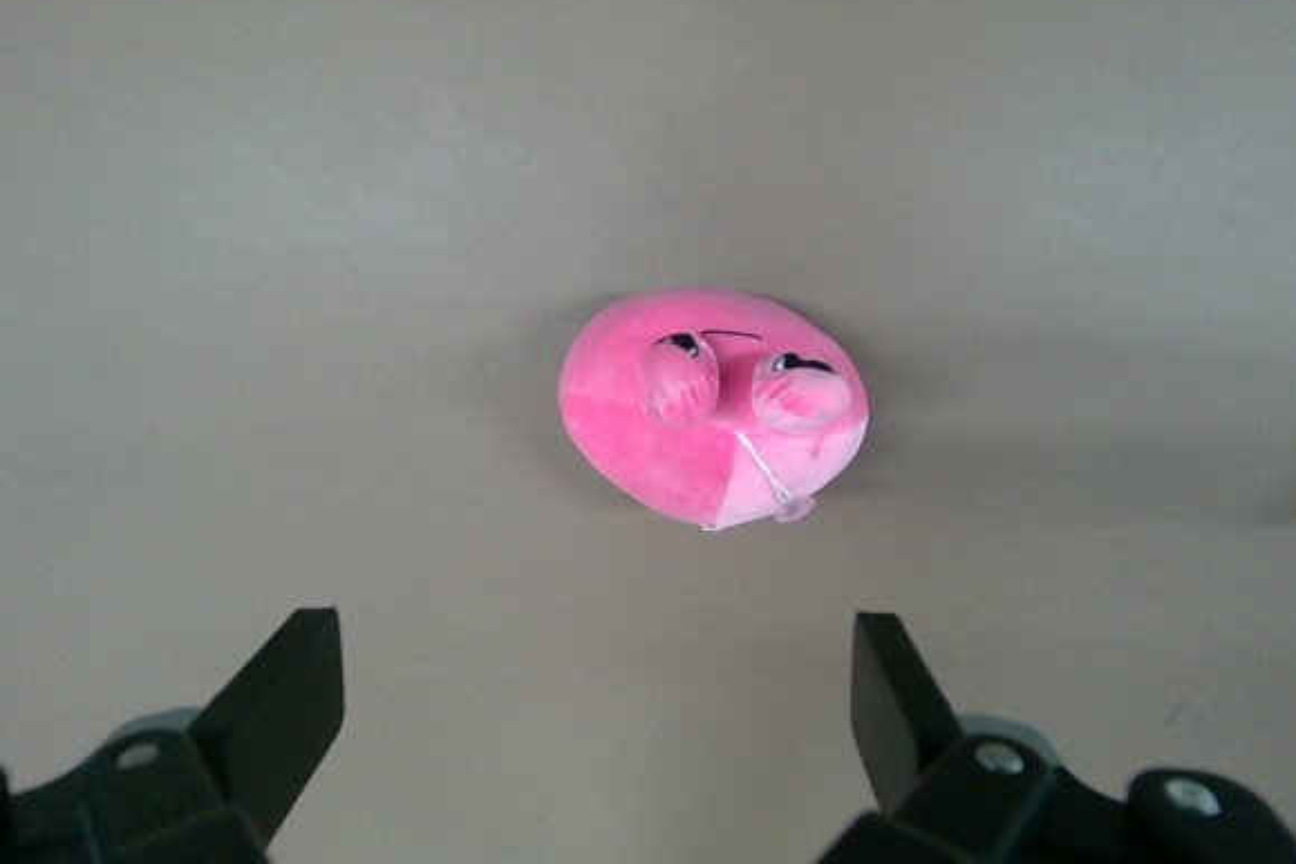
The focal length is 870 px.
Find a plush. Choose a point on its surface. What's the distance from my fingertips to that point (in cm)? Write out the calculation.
Where the fingertips would meet: pixel (597, 664), depth ≈ 16.4 cm
Plush: pixel (712, 404), depth ≈ 43.9 cm
Forward = object depth - fingertip depth = 43.9 - 16.4 = 27.5 cm
Right of the fingertips ≈ 4.1 cm
Down from the fingertips ≈ -2.8 cm
Total distance = sqrt(forward^2 + right^2 + down^2) = sqrt(27.5^2 + 4.1^2 + (-2.8)^2) = 27.9 cm
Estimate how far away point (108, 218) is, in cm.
61.1
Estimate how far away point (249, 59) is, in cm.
59.9
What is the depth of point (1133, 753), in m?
0.636
